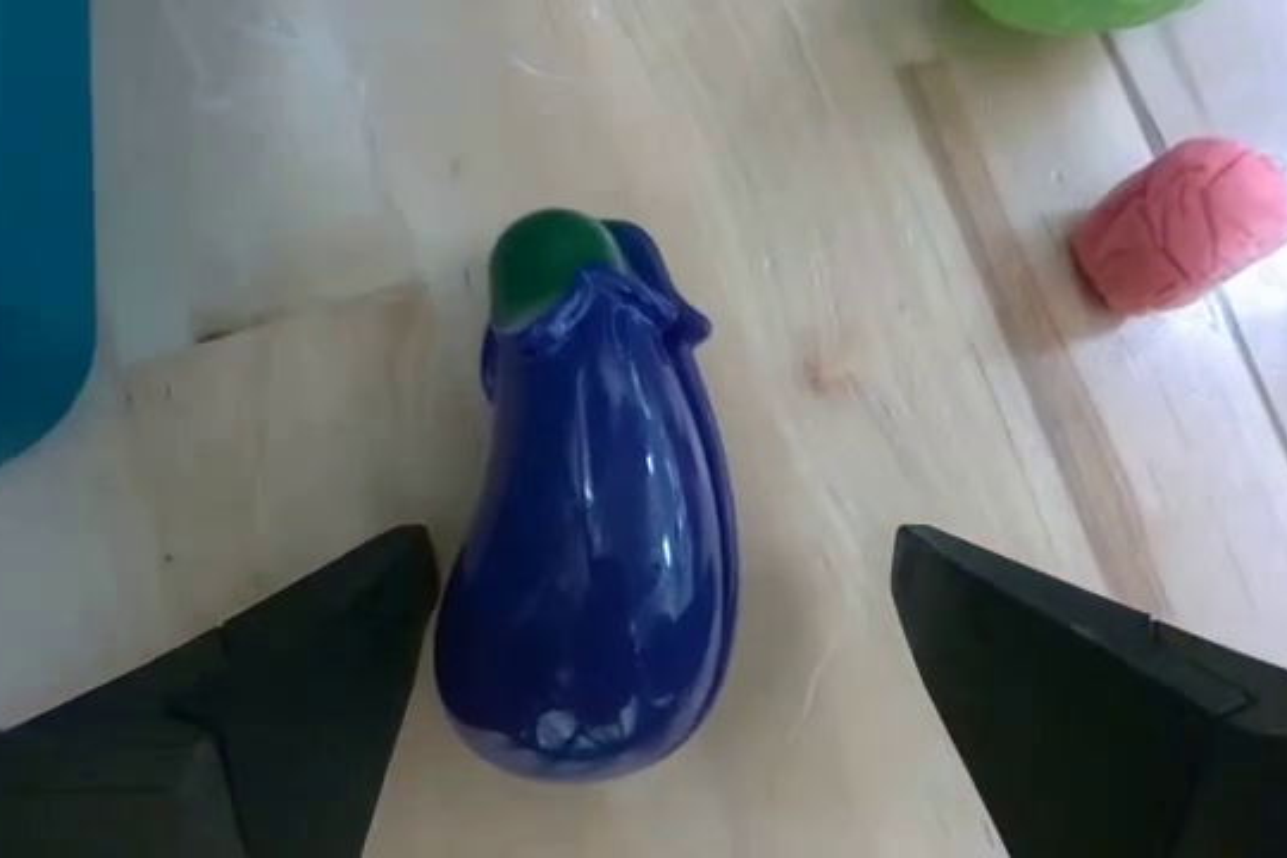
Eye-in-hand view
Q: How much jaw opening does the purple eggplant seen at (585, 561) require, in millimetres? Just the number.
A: 31
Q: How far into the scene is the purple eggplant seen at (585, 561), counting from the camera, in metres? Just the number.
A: 0.085
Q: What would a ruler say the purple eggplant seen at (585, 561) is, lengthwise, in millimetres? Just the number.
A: 69
